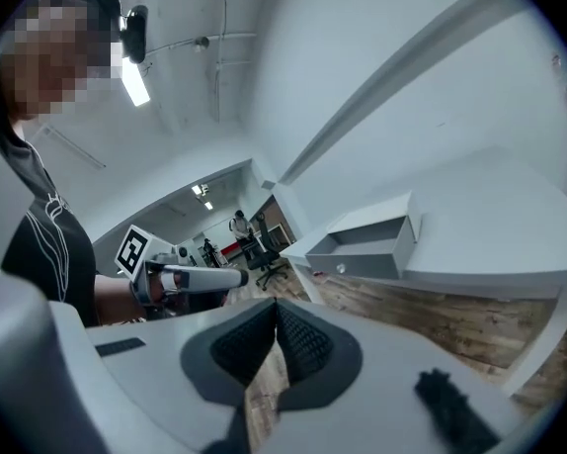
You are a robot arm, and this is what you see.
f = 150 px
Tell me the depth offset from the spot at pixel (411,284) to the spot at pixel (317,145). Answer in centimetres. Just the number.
133
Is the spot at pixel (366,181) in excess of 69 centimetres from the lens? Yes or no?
Yes
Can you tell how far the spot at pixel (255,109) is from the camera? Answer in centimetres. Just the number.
190
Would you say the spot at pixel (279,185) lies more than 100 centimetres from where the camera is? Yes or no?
Yes
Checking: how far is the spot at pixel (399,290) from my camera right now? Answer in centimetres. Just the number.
96
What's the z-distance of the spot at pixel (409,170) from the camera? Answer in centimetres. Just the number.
88
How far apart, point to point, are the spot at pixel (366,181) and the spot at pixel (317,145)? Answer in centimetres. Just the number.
69
